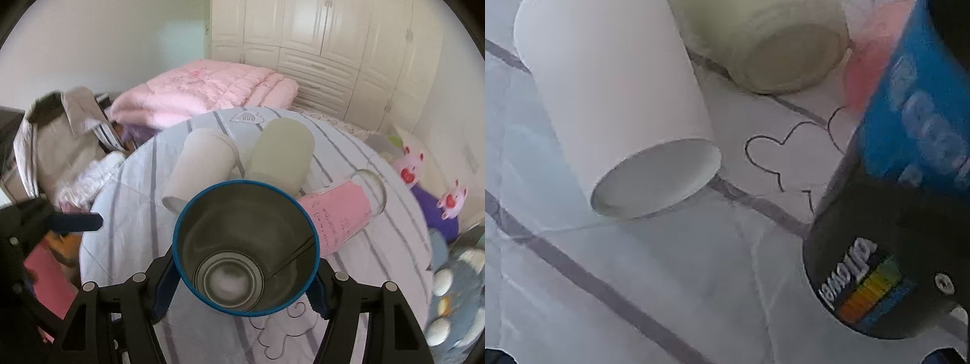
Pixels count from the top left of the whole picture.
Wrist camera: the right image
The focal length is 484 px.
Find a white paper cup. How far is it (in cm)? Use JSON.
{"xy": [617, 98], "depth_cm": 16.0}
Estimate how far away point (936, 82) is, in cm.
8.8
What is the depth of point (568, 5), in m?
0.169
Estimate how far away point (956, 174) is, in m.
0.094
